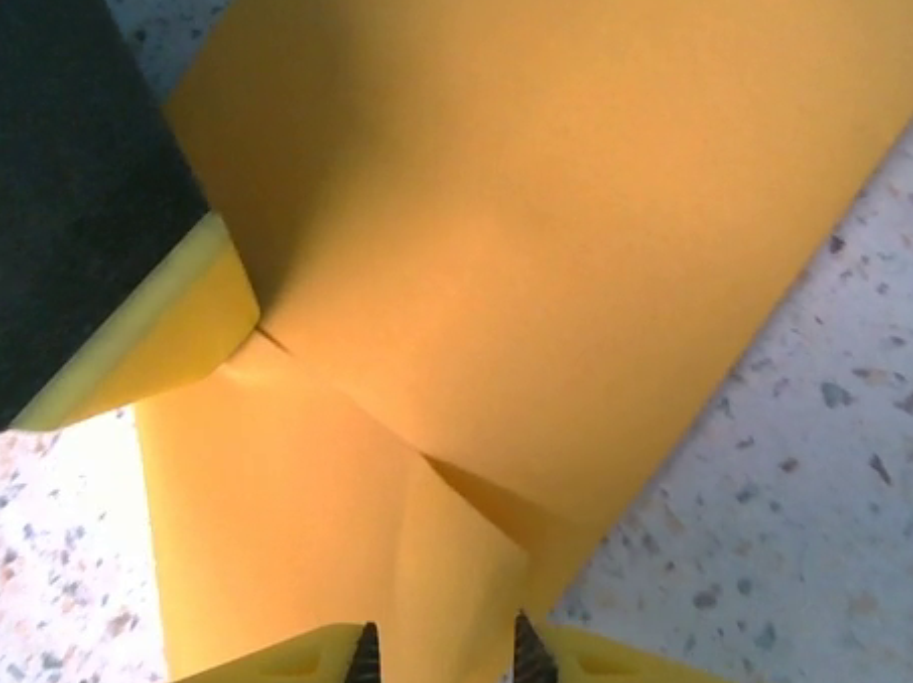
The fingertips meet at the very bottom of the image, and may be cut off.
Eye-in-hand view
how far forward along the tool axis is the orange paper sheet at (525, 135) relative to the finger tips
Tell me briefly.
5.5 cm in the pointing direction.
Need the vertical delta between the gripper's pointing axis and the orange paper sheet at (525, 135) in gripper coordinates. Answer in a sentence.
That's 5.1 cm up, gripper frame.
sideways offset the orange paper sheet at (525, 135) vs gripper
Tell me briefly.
1.2 cm to the right, roughly.
